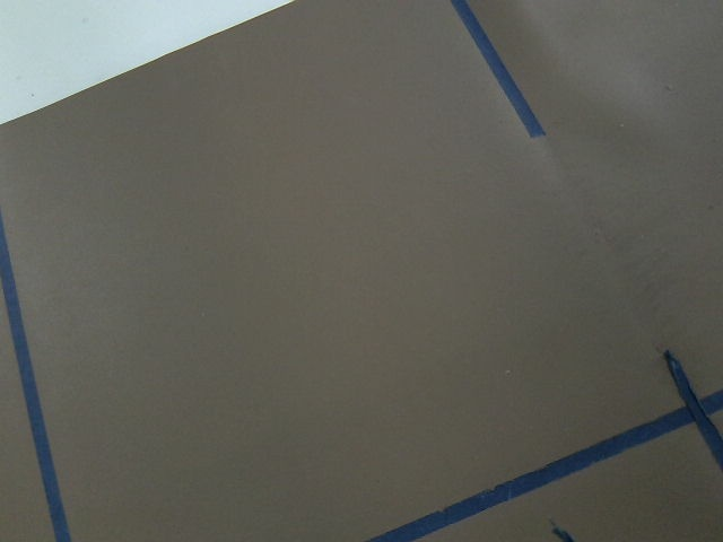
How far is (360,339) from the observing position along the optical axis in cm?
35.5

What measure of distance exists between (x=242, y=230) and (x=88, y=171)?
0.460ft

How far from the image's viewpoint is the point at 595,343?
337mm

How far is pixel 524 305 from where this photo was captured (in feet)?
1.142

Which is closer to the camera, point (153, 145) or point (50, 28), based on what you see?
point (153, 145)

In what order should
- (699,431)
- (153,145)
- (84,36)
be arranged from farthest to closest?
(84,36)
(153,145)
(699,431)

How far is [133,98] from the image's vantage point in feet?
1.402

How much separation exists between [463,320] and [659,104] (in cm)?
21.1

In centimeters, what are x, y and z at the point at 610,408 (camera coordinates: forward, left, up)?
(32.5, -15.4, -8.3)

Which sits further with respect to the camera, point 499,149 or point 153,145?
point 153,145

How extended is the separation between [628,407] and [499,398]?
7.8cm

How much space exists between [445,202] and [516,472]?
18.4 cm

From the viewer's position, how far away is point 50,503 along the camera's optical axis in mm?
350

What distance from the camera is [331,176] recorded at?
389mm

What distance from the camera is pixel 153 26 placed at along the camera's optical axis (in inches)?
18.34

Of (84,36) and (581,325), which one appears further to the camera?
(84,36)

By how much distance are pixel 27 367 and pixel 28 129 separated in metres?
0.197

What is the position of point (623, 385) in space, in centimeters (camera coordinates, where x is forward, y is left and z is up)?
(32.8, -16.3, -7.0)

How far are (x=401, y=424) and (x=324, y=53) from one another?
0.947ft

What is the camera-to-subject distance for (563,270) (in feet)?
1.152

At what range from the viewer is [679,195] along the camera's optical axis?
13.99 inches

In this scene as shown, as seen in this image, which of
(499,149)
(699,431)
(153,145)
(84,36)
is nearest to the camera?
(699,431)

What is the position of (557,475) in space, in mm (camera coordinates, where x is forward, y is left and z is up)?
(319, -119, -123)
